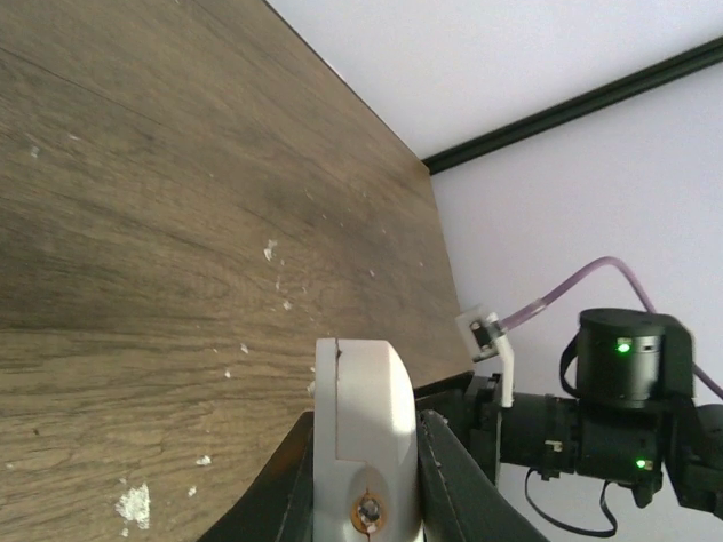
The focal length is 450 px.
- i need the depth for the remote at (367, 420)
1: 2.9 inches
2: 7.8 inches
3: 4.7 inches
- 1: 2.9 inches
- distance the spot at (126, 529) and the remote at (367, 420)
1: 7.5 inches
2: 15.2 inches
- 1: 7.5 inches
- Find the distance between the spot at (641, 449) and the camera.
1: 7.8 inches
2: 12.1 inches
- 2: 12.1 inches
